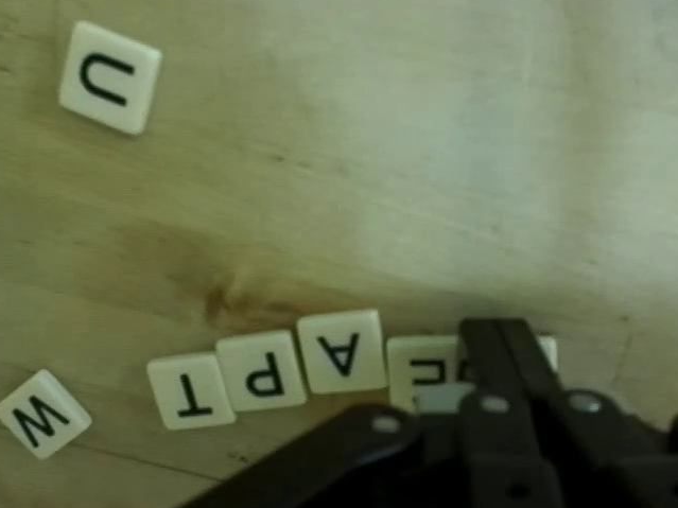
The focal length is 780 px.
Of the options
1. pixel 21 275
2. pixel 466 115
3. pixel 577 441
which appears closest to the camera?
pixel 577 441

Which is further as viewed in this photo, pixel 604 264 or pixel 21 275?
pixel 21 275

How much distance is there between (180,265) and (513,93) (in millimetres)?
83

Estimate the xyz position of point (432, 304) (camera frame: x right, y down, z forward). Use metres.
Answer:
(0.021, 0.012, 0.174)

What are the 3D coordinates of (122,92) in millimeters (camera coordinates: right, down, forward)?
(-45, -34, 166)

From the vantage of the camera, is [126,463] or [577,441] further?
[126,463]

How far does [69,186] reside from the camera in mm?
180

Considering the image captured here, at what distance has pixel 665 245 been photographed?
0.529 ft

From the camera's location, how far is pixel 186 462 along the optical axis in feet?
0.652

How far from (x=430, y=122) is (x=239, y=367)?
7.2cm

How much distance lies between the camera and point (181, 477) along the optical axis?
0.201 meters

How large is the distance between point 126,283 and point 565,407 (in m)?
0.108

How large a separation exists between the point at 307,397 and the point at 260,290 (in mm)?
29

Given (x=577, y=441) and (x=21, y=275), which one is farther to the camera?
(x=21, y=275)

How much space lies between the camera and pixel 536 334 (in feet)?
0.564

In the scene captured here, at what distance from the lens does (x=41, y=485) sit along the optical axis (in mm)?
209

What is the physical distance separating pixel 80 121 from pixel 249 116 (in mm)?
39

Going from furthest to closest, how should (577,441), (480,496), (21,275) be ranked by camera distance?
(21,275) → (577,441) → (480,496)

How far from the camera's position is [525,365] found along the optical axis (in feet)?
0.470

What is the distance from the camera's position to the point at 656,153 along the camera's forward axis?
15.6 centimetres

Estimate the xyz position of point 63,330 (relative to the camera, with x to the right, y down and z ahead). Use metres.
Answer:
(-0.068, 0.019, 0.193)

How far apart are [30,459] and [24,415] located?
1.8 cm

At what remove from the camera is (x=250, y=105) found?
0.167 metres
